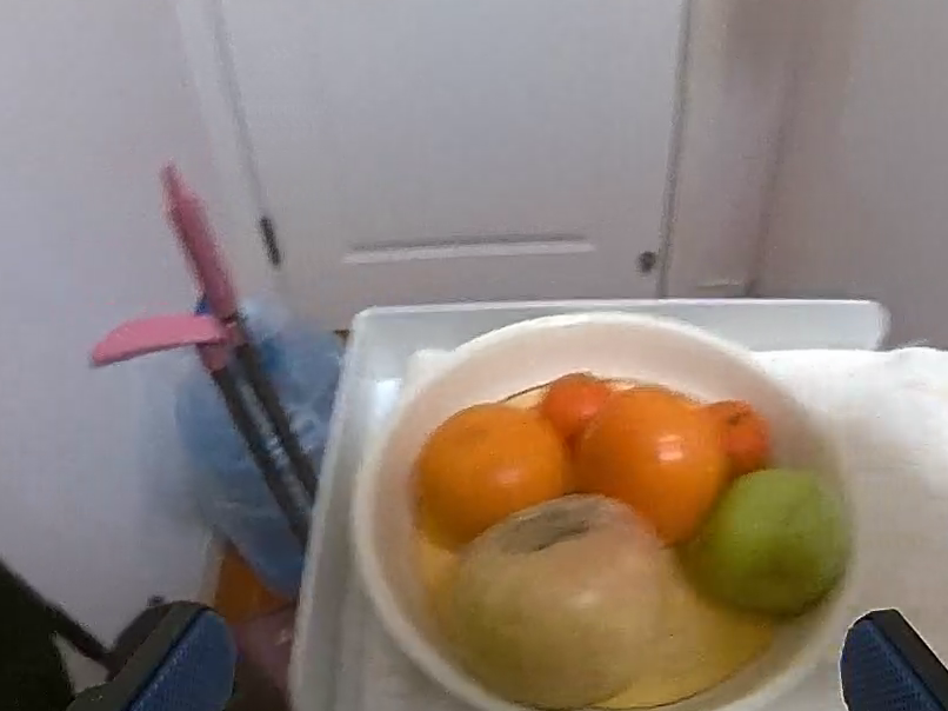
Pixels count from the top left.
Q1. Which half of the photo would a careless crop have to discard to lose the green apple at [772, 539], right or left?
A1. Right.

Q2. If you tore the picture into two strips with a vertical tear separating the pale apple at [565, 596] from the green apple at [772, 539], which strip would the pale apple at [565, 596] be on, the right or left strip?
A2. Left.

